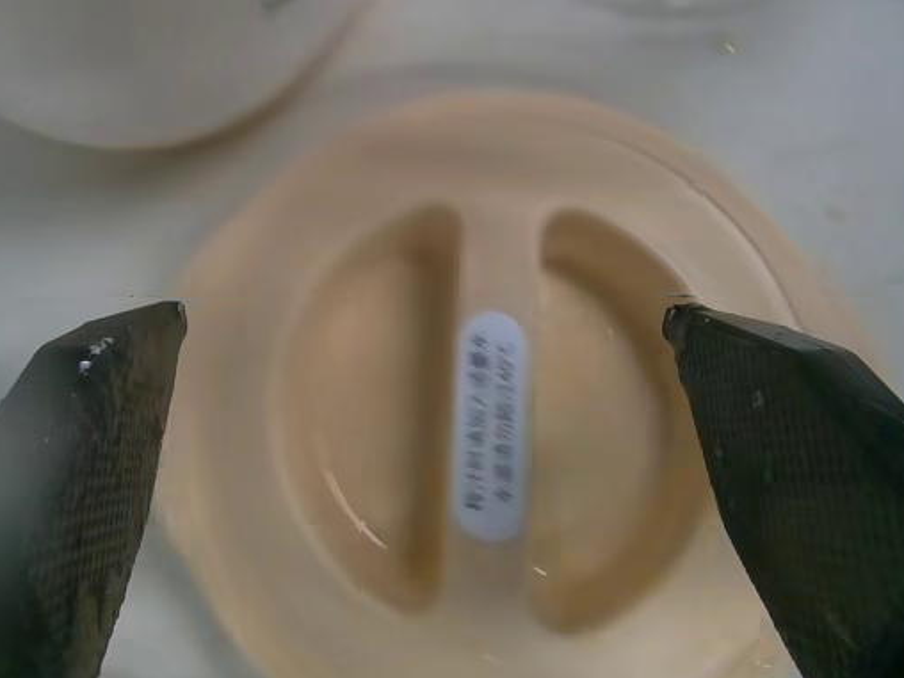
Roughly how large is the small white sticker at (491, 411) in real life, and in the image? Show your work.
Physical size ≈ 4.0 cm
Edge pixels: (491, 312), (491, 540)
Size in the image = 540 - 312 = 228 px
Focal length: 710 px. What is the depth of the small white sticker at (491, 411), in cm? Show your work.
Distance from the camera = focal length · physical size / size in the image = 710 · 4.0 / 228 = 12.5 cm
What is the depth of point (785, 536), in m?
0.073
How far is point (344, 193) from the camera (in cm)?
14.8
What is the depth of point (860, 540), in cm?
6.3
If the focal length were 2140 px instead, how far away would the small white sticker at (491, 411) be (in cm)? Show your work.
Distance from the camera = focal length · physical size / size in the image = 2140 · 4.0 / 228 = 37.5 cm
